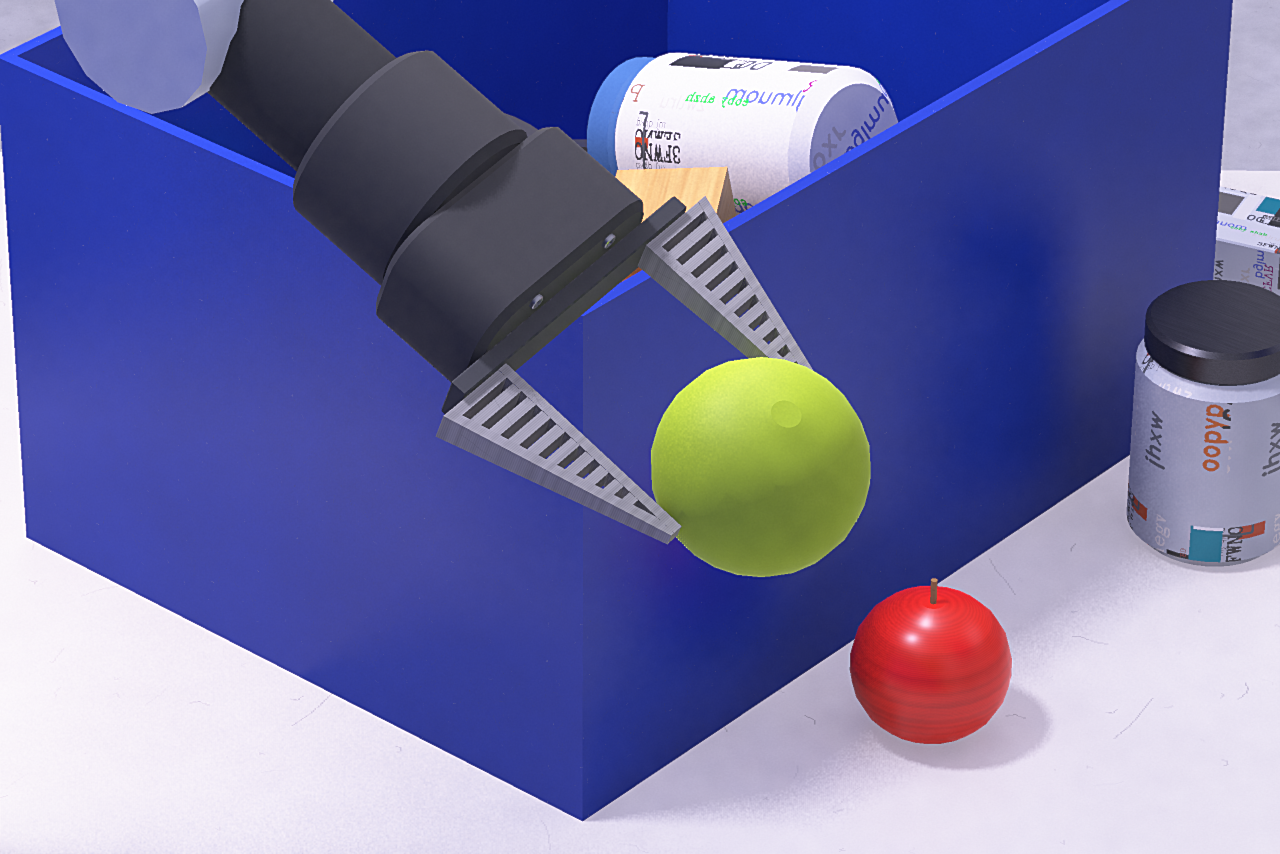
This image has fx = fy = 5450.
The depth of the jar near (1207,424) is 2.2 m.
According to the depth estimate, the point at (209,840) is 2.0 m from the camera.
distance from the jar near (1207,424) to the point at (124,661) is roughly 0.4 m
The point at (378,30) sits 2.3 m from the camera.
